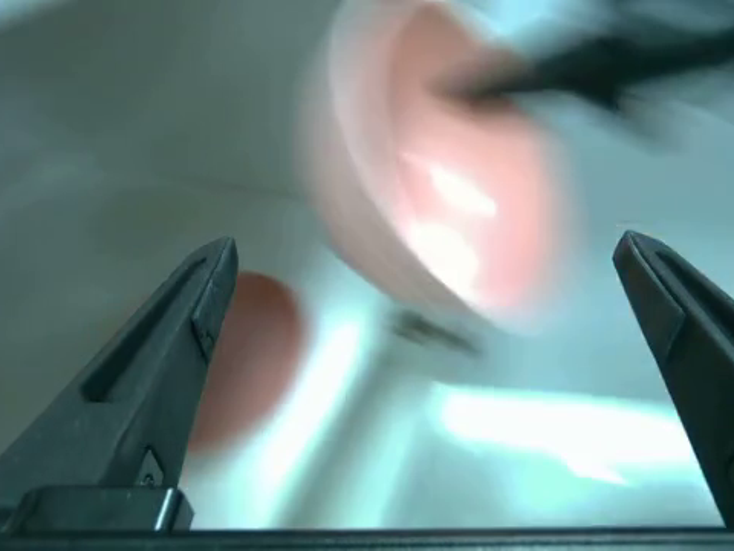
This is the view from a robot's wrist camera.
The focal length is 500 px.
Input: What's the distance between point (45, 230) and the red dish @ (251, 360)? I need it in centimeters. Return JSON.
Output: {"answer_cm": 34.7}
Input: Between point (294, 414) and point (6, 283), which is nearer the lens? Return JSON.
Output: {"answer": "point (294, 414)"}
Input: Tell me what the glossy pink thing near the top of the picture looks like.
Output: It looks like a shiny pink bowl or cup, though it's blurred.
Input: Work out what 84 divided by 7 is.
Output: 84 divided by 7 is 12.
Input: What is the distance between the camera and the red dish @ (251, 360)? I need it in centimeters. Return JSON.
Output: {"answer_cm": 41.1}
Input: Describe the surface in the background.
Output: It is a smooth, shiny, pale grey-green surface with bright glare on it.
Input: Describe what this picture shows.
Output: A blurry view between two dark gripper fingers shows a shiny pink bowl-like object, a reddish-brown rounded object and a dark object at the upper right, over a pale surface with bright reflections.
